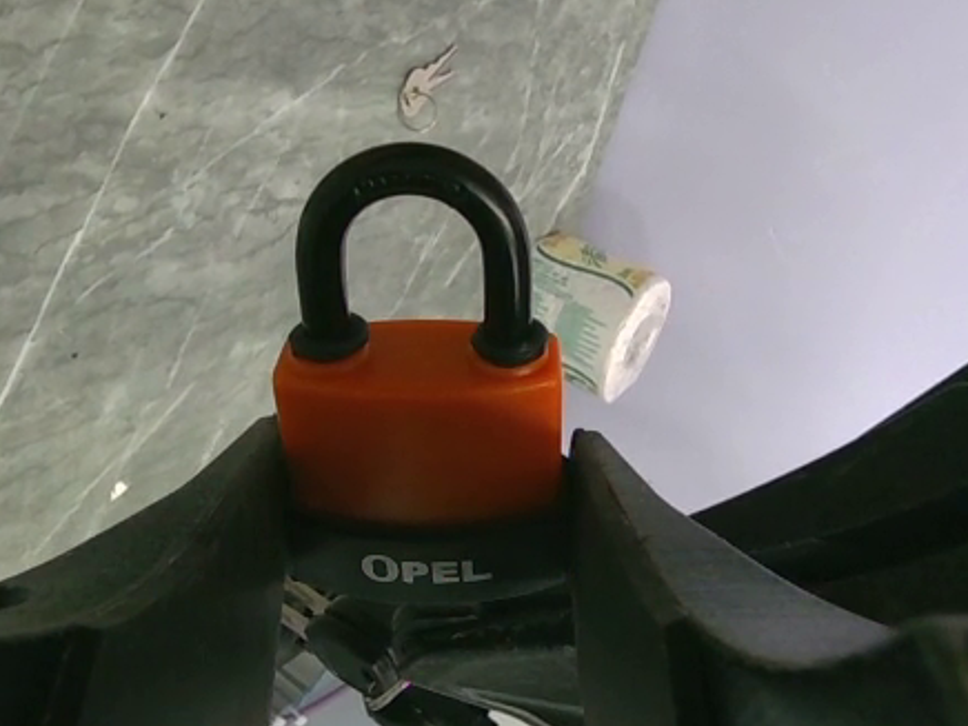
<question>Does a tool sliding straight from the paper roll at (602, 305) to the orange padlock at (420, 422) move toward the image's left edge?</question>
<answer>yes</answer>
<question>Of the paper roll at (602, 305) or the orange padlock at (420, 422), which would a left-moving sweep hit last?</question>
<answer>the orange padlock</answer>
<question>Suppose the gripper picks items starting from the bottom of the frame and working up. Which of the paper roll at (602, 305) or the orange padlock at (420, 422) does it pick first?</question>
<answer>the orange padlock</answer>
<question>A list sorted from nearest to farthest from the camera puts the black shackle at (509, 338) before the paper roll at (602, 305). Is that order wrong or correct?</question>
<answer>correct</answer>
